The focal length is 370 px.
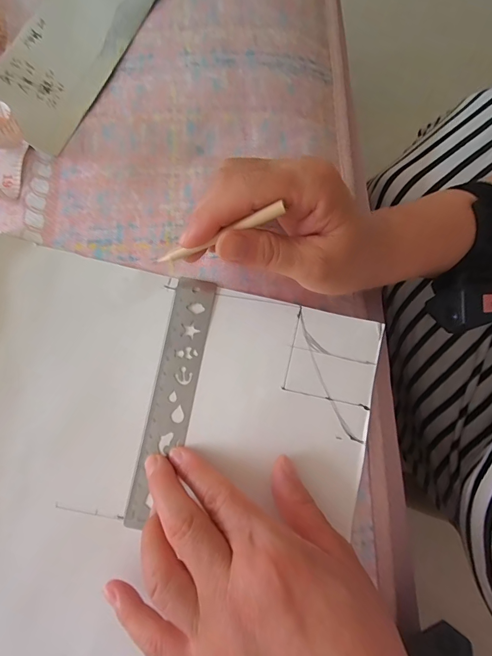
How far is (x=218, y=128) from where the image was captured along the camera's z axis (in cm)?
28.1

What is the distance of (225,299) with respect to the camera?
0.816ft

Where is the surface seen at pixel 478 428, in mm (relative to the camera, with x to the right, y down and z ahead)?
(218, 94, 347)

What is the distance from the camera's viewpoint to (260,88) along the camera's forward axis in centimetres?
28.3

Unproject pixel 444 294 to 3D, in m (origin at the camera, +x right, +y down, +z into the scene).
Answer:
(0.138, -0.023, 0.258)

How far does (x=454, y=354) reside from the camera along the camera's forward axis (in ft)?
1.141

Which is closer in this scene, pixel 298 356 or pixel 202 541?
pixel 202 541

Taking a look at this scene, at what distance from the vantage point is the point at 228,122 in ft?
0.924

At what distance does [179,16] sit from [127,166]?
0.457 ft

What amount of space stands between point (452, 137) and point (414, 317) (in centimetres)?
17.7

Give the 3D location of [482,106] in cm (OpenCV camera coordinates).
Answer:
(23.4, -21.9, 36.6)

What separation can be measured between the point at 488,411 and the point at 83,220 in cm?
38.2

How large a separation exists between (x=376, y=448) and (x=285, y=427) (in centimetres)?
6.6

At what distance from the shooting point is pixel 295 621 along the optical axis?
0.526ft

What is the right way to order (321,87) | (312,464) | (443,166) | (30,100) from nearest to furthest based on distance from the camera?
(312,464) < (30,100) < (321,87) < (443,166)

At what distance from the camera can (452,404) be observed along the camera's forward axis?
0.355 metres

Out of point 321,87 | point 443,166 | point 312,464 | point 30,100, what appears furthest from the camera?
point 443,166

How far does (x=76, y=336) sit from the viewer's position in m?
0.247

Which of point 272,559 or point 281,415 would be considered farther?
point 281,415

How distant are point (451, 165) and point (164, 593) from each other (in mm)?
398

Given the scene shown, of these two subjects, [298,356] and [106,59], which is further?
[106,59]

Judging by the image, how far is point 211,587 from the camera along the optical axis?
0.565 ft

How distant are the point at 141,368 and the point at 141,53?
0.808 feet
